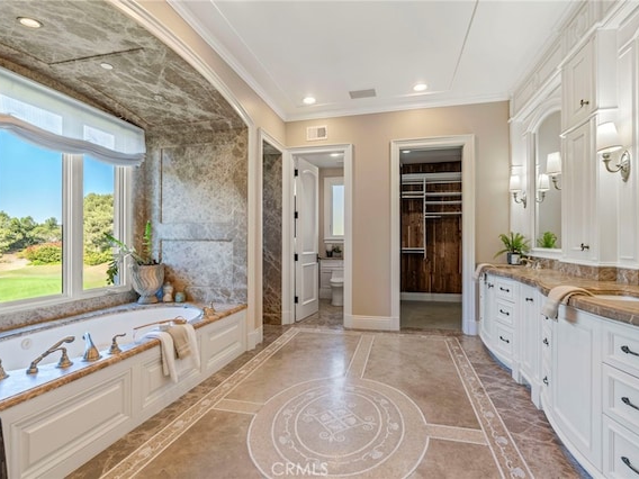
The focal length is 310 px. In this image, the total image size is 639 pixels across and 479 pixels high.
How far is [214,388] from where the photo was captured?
8.22ft

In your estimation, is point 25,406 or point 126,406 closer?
point 25,406

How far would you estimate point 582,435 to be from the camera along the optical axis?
149cm

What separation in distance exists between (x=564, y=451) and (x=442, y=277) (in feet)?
14.7

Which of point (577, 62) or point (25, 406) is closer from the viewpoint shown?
point (25, 406)

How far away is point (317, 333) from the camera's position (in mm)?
3893

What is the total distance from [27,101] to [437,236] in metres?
5.96

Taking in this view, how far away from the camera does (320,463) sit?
64.4 inches

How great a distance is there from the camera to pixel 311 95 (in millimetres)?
3767

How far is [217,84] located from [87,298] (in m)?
2.36

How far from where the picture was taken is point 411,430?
6.25 feet

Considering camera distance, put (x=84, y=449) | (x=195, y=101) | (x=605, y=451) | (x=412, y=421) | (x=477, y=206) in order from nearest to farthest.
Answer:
(x=605, y=451) → (x=84, y=449) → (x=412, y=421) → (x=195, y=101) → (x=477, y=206)

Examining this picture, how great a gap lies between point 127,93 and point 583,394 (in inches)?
158

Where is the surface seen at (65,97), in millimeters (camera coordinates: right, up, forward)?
(-2203, 1239, 2716)

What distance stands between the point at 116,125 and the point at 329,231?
3932 mm

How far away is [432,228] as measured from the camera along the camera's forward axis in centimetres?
607

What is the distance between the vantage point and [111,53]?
2325mm

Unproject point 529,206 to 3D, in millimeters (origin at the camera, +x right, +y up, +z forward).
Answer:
(2298, 364, 3279)

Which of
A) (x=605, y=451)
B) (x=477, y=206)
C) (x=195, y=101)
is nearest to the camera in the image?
(x=605, y=451)

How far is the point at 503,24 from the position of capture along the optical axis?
2500 mm

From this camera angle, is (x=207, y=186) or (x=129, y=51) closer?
(x=129, y=51)

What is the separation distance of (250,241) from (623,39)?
3373mm

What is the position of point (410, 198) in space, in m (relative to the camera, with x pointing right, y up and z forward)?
(1.83, 0.83, 6.10)
